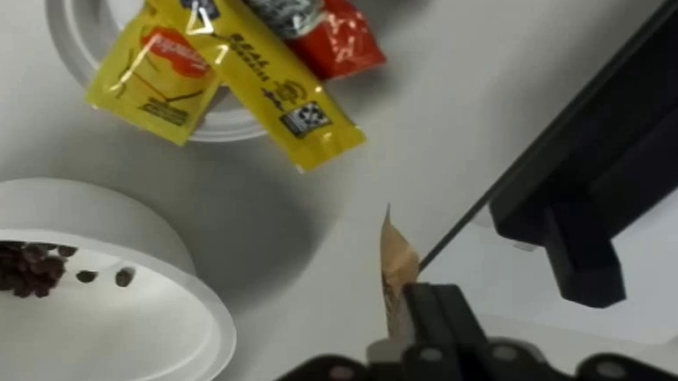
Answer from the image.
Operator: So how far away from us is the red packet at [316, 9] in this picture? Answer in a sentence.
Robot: It's 202 mm away.
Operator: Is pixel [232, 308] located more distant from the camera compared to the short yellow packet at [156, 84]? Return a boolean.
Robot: True
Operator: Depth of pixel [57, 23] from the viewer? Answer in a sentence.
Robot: Its depth is about 218 mm.
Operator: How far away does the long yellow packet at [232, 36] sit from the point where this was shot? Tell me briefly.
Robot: About 202 mm from the camera.
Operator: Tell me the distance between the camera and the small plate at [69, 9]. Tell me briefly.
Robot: About 215 mm.
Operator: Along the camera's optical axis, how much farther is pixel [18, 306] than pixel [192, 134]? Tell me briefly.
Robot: About 82 mm.
